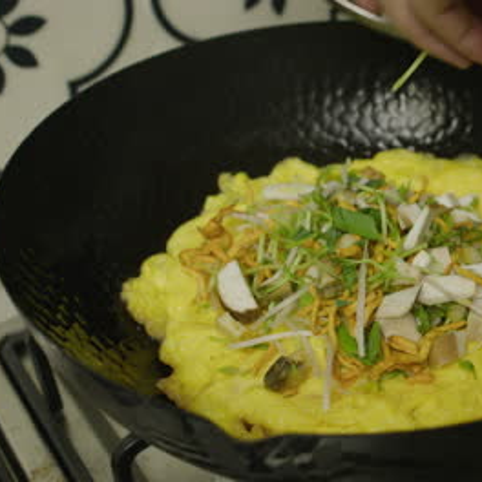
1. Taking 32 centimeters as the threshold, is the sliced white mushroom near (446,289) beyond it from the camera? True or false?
True
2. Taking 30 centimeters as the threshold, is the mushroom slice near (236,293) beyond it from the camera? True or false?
True
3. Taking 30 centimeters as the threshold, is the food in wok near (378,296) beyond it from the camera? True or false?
True
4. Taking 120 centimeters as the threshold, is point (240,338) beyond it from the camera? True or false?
False
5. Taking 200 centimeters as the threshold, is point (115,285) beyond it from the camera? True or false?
False
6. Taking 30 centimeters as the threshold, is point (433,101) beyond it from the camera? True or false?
True
